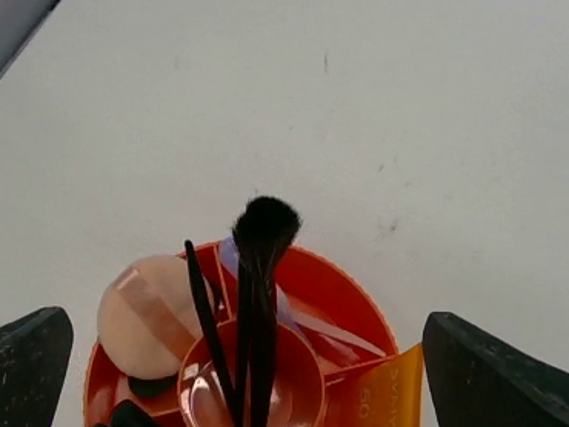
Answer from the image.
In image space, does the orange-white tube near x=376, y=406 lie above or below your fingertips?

below

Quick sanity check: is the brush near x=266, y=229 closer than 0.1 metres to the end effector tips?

yes

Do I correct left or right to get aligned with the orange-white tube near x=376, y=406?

right

